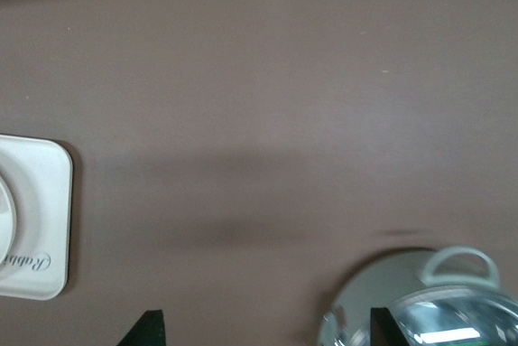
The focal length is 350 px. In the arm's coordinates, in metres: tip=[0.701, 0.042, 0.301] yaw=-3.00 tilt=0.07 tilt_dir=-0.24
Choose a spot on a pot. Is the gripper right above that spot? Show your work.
Pot: pixel (459, 340)
Going straight down, the gripper lands at: (295, 212)
Offset right in the image ≈ 0.196 m
Offset up in the image ≈ -0.148 m
Image right, in the arm's axes = (cos(yaw), sin(yaw)) = (cos(-3.00), sin(-3.00)) = (-0.990, -0.141)
Image up, in the arm's axes = (-sin(yaw), cos(yaw)) = (0.141, -0.990)
Move = offset right × image right + offset up × image up = 0.196 × (-0.990, -0.141) + (-0.148) × (0.141, -0.990) = (-0.215, 0.119) m
Target = tip + move = (0.701, 0.042) + (-0.215, 0.119) = (0.486, 0.161) m
Distance to move = √((-0.215)² + 0.119²) = 0.246 m
Lined up (within 0.02 m)? 0.246 ≥ 0.02, so no
